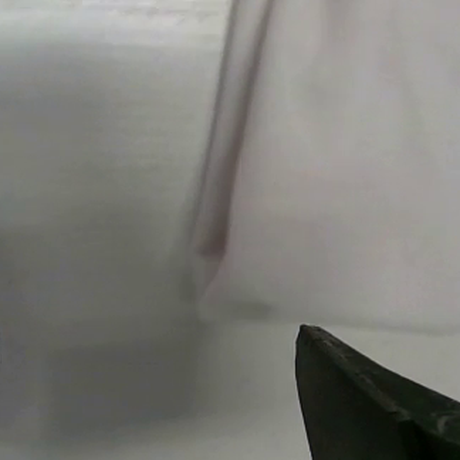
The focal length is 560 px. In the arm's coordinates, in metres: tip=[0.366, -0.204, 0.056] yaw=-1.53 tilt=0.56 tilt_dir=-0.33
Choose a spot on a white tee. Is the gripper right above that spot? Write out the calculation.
White tee: at (418, 156)
Where the gripper would land: (121, 283)
Gap right in the picture ~ 0.101 m
Gap up in the picture ~ 0.039 m
Picture right, in the arm's axes = (cos(yaw), sin(yaw)) = (cos(-1.53), sin(-1.53)) = (0.041, -0.999)
Picture up, in the arm's axes = (-sin(yaw), cos(yaw)) = (0.999, 0.041)
Move = gap right * picture right + gap up * picture up = 0.101 * (0.041, -0.999) + 0.039 * (0.999, 0.041) = (0.043, -0.099) m
New position = tip + move = (0.366, -0.204) + (0.043, -0.099) = (0.409, -0.303) m
Length of the move = sqrt(0.043**2 + (-0.099)**2) = 0.108 m
Lined up (within 0.02 m)? 0.108 >= 0.02, so no
